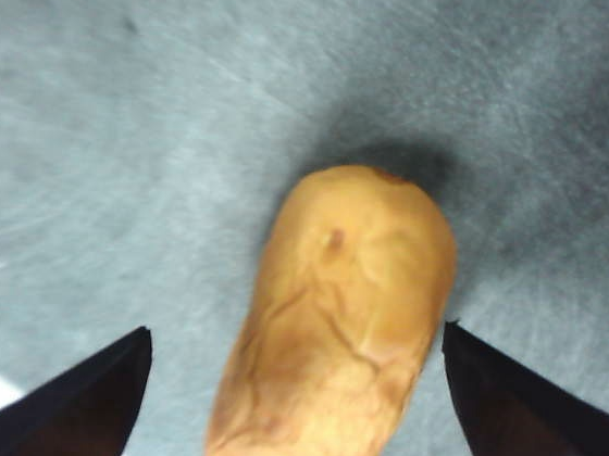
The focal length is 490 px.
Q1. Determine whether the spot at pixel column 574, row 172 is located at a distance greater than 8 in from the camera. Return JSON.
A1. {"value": false}

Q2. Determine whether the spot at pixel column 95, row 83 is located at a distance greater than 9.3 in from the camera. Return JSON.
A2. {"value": false}

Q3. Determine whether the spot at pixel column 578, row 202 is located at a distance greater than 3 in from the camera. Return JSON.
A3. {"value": true}

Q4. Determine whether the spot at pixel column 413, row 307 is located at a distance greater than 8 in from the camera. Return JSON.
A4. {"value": false}

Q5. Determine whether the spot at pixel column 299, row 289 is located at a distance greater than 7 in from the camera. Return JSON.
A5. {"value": false}

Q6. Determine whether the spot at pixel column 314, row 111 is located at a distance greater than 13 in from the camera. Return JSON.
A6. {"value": false}

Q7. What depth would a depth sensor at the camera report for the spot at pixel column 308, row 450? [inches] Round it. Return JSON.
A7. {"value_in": 5}

